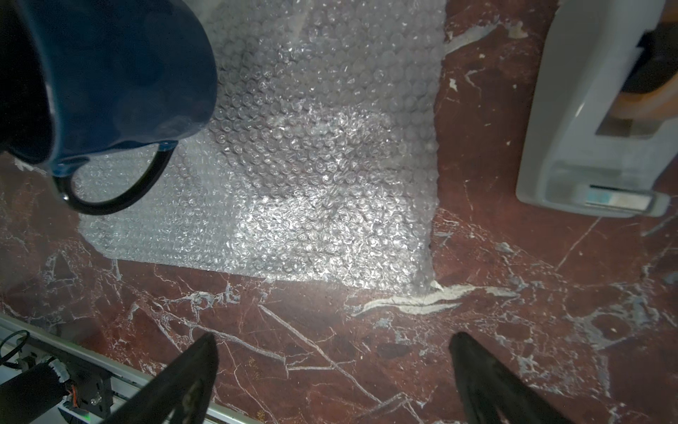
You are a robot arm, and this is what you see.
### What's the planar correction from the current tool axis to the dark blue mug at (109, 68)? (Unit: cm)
Left 9.8 cm, then up 9.3 cm

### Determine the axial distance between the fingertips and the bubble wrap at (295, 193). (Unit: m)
Approx. 0.131 m

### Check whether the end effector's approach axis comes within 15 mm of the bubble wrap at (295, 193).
No

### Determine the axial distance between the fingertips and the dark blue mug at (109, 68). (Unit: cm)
Approx. 5.4 cm

